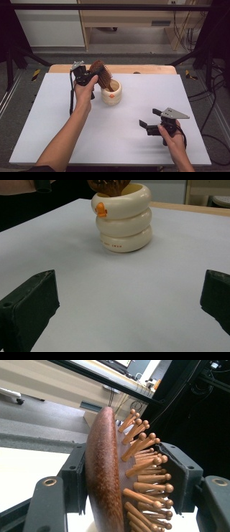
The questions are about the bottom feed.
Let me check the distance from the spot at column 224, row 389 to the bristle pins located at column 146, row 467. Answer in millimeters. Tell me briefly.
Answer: Best guess: 1291 millimetres.
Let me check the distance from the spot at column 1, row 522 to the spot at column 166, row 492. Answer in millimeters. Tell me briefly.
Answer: Best guess: 81 millimetres.
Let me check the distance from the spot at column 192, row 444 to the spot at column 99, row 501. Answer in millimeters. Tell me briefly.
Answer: Best guess: 1407 millimetres.
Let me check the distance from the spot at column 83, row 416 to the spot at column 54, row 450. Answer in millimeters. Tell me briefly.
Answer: Best guess: 869 millimetres.
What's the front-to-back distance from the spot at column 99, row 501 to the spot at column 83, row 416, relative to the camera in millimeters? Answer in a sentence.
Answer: It's 1974 millimetres deeper.
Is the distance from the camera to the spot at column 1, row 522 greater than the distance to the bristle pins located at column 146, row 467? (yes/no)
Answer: no
